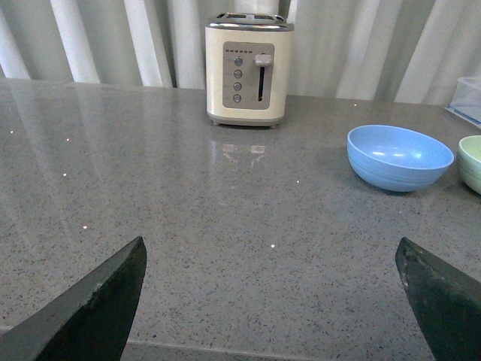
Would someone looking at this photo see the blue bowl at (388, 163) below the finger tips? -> No.
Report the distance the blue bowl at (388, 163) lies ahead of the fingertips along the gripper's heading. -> 251 mm.
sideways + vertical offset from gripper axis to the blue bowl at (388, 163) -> Right by 172 mm / down by 90 mm.
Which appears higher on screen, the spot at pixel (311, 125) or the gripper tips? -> The spot at pixel (311, 125).
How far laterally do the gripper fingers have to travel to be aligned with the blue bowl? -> Right by 172 mm.
